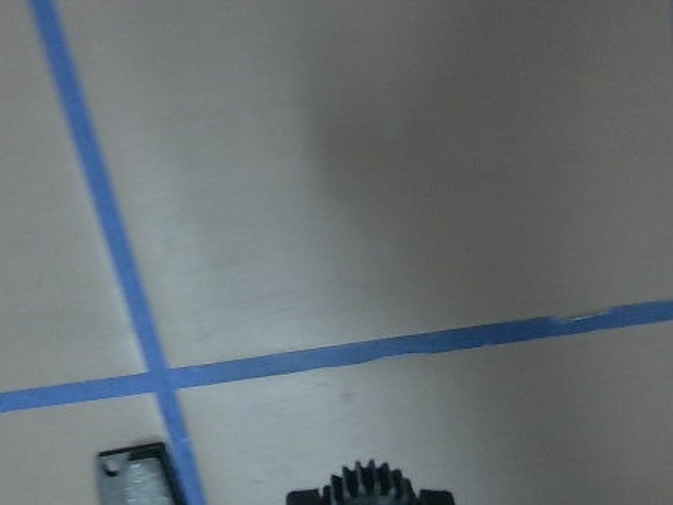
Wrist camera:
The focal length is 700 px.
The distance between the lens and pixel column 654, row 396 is 31.6 centimeters.
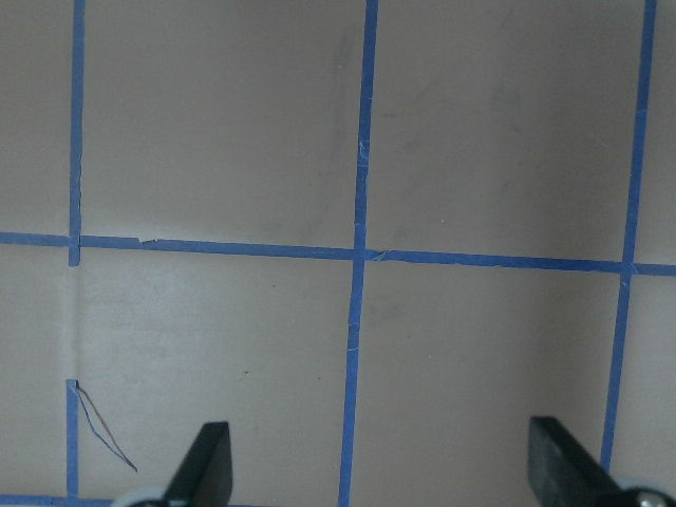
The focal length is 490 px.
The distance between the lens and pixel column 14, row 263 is 42.4 centimeters.
